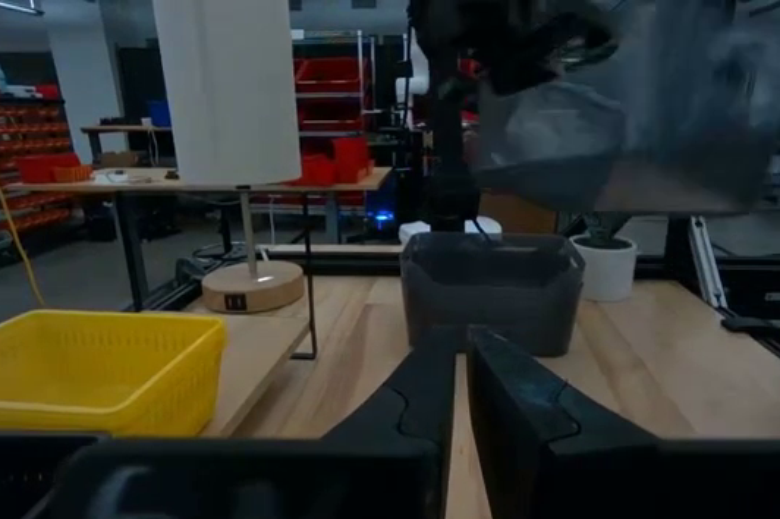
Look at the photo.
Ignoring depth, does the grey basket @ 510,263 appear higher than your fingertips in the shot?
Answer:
yes
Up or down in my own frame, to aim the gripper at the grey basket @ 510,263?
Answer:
down
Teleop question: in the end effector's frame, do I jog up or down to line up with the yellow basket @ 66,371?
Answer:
down
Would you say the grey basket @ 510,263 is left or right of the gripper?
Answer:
right
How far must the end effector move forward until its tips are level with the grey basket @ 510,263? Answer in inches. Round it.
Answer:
15 in
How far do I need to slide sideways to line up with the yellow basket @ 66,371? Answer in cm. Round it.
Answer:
left: 28 cm
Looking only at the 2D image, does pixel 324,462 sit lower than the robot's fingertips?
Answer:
yes
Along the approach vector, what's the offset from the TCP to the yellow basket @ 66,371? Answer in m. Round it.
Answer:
0.20 m
